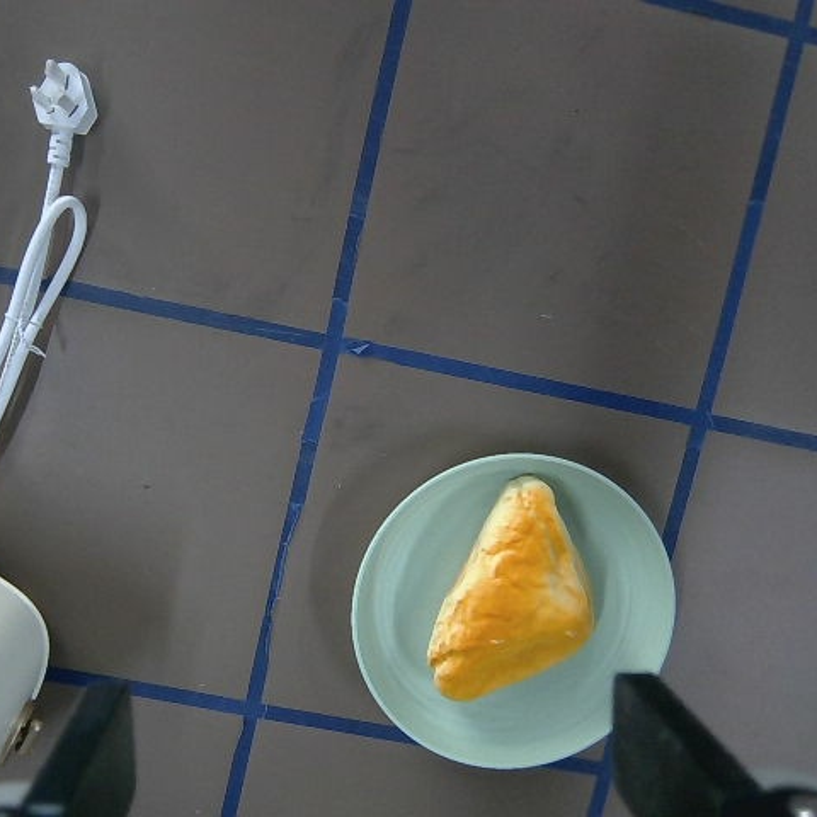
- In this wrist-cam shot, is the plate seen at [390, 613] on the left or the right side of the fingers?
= right
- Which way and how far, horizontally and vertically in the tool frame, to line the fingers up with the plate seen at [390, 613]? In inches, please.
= 1 to the right / 4 down
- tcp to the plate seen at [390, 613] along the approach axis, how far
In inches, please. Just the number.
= 13
